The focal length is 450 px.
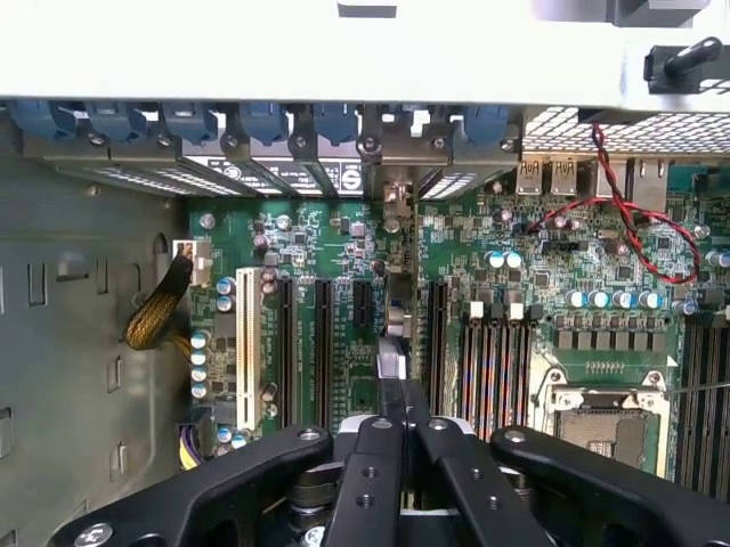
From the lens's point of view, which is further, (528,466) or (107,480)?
(107,480)

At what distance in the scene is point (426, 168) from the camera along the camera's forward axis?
0.138m

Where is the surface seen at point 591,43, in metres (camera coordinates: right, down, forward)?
(0.046, -0.047, 0.090)

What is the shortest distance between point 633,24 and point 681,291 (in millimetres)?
145

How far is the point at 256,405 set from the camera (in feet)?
0.786

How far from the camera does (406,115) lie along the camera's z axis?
131mm

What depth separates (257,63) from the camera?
89 mm

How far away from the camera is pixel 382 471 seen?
90 millimetres

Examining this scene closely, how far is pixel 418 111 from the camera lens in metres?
0.131

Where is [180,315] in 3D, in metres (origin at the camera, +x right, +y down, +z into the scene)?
(-0.098, 0.019, 0.239)

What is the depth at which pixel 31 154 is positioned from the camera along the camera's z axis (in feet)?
0.429

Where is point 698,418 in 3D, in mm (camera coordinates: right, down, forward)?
(188, 79, 249)

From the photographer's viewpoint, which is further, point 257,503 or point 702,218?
point 702,218

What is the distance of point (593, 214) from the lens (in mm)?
242

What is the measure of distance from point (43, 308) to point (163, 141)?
0.230 ft

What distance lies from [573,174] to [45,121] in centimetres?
21.9

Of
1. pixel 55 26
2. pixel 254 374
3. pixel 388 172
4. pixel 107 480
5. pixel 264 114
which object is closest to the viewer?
pixel 55 26

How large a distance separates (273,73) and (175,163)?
0.208 ft

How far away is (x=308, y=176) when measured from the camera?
0.556 feet

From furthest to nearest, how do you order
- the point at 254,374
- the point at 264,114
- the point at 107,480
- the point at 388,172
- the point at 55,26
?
the point at 254,374 > the point at 107,480 > the point at 388,172 > the point at 264,114 > the point at 55,26

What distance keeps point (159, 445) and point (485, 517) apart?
20.5 cm

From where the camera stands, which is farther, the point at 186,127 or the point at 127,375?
the point at 127,375

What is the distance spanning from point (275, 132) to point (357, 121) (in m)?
0.023
